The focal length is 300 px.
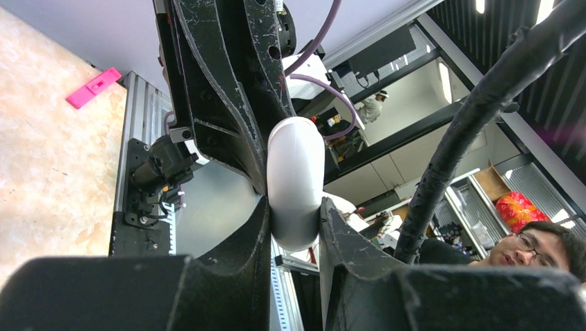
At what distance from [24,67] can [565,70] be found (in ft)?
11.491

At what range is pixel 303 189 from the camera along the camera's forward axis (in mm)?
120

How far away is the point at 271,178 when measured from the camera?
0.404ft

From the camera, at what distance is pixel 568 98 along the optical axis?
105.54 inches

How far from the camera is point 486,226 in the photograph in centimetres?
311.2

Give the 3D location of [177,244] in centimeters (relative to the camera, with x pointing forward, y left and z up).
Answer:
(60.4, 24.5, -16.1)

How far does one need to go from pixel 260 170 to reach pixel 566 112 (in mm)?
3698

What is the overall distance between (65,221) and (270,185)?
464 mm

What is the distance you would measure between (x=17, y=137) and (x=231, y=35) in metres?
0.460

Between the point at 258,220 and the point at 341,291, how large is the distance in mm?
48

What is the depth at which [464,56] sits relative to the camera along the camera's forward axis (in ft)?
13.072

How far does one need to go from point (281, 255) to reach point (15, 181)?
25.58 inches

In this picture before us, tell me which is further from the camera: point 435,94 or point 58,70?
point 435,94

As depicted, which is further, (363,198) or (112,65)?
(363,198)

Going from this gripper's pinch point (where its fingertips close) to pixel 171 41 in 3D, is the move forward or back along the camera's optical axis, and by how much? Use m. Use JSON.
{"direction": "forward", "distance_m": 0.028}

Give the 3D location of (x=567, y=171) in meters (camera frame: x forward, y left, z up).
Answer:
(3.142, -2.871, -0.062)

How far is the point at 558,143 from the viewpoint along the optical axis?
3139mm

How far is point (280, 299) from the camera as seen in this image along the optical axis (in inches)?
32.67

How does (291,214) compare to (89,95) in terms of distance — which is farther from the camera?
(89,95)

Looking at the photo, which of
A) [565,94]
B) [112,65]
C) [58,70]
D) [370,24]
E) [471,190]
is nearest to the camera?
[58,70]

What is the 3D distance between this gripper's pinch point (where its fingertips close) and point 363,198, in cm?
421.1

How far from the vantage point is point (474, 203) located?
3251 mm

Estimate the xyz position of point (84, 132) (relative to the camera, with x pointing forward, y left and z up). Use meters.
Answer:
(0.540, 0.390, 0.061)

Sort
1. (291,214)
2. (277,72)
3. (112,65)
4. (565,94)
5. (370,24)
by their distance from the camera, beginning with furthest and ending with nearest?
(565,94), (370,24), (112,65), (277,72), (291,214)

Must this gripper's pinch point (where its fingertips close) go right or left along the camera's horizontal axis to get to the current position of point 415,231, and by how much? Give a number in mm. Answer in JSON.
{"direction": "right", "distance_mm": 43}

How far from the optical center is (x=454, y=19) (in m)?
3.874

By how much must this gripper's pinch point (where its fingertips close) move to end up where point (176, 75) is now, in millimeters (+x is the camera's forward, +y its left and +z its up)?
(39, 77, 76)
